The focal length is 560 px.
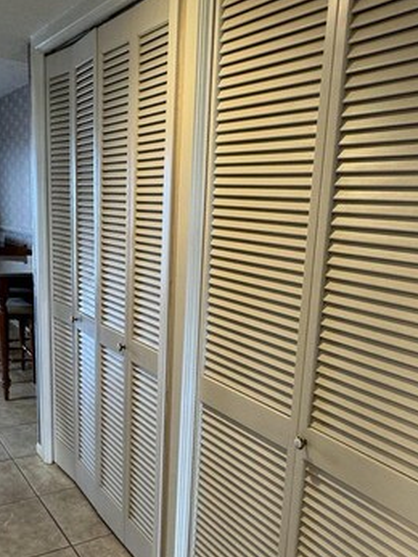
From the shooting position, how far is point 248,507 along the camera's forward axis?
5.11 ft

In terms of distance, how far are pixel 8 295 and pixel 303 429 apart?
3200mm

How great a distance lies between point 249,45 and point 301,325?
29.1 inches

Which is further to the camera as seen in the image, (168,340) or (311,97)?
(168,340)

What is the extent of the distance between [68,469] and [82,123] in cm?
171

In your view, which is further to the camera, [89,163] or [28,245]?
[28,245]

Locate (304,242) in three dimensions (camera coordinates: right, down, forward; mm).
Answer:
(232, -73, 1371)

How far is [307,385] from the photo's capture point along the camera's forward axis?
134 cm

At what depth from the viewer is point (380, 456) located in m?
1.16

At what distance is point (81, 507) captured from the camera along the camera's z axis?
8.45 ft

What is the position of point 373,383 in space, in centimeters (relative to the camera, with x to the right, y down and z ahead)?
(36, 24, 119)

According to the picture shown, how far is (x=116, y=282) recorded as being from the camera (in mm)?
2244

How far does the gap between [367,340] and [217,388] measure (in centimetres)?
60

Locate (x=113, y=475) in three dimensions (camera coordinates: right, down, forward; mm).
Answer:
(-421, 882, 2360)

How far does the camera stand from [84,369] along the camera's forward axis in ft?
8.46

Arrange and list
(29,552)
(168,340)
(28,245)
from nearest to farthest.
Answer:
1. (168,340)
2. (29,552)
3. (28,245)

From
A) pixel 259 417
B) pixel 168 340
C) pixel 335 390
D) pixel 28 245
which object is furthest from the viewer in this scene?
pixel 28 245

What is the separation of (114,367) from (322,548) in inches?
48.3

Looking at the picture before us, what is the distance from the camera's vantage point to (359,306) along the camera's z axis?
1.23m

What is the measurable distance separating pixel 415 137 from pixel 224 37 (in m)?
0.73

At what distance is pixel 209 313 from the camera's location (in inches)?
67.4

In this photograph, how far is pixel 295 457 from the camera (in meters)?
1.39

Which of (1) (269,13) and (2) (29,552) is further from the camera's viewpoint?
(2) (29,552)
